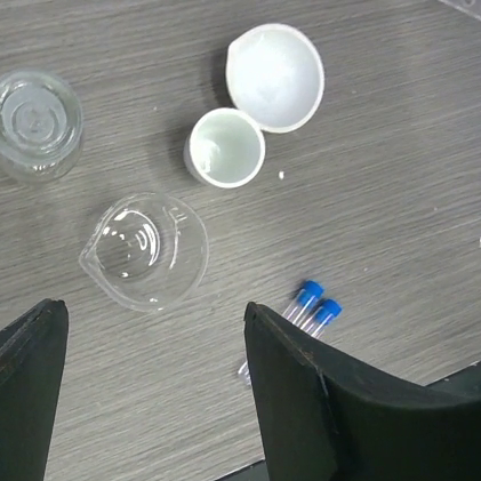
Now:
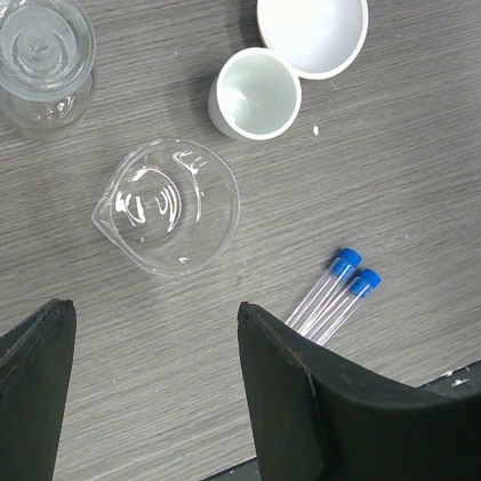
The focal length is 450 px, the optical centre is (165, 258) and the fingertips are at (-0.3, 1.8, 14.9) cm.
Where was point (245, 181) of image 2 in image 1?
[218, 220]
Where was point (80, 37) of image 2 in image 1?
[70, 112]
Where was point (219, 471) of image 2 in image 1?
out of view
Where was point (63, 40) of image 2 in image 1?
[55, 114]
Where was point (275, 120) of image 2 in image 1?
[243, 170]
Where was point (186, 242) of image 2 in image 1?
[164, 277]
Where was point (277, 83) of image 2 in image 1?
[243, 139]
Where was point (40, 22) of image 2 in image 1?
[36, 100]
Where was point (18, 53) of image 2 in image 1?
[17, 126]
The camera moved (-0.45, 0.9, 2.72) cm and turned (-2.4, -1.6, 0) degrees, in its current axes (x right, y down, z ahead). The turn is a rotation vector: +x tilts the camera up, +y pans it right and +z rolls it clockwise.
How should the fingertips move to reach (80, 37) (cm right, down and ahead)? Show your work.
Match in image 1: (70, 112)
Lens distortion: small
Corrected for the turn = (70, 112) rotated by (2.4, 1.6, 0) degrees = (82, 92)
Shift in y = 92 − 37 = 55 px
Pixels from centre = 92 − 258 = -166 px
Depth = (focal length × move down − pixels from centre × move ahead) ÷ shift = (450 × 0.9 − (-166) × 2.72) ÷ 55 = (405 − (-451.52)) ÷ 55 = 856.52 ÷ 55 = 15.6 cm
Right of the camera = (x − centre x) × depth ÷ focal length = (80 − 165) × 15.6 ÷ 450 = -2.9 cm
Down from the camera = (y − centre y) × depth ÷ focal length = (37 − 258) × 15.6 ÷ 450 = -7.7 cm
Offset = (right, down, depth) − fingertips = (-2.9, -7.7, 15.6) − (-0.3, 1.8, 14.9) = (-2.6, -9.5, 0.7) cm
Between the fingers? no
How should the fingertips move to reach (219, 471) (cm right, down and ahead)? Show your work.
Match in image 1: out of view, so can't triangulate
Depth ≈ 28.3 cm
Right of the camera = (x − centre x) × depth ÷ focal length = (219 − 165) × 28.3 ÷ 450 = 3.4 cm
Down from the camera = (y − centre y) × depth ÷ focal length = (471 − 258) × 28.3 ÷ 450 = 13.4 cm
Offset = (right, down, depth) − fingertips = (3.4, 13.4, 28.3) − (-0.3, 1.8, 14.9) = (3.7, 11.6, 13.4) cm
Between the fingers? no
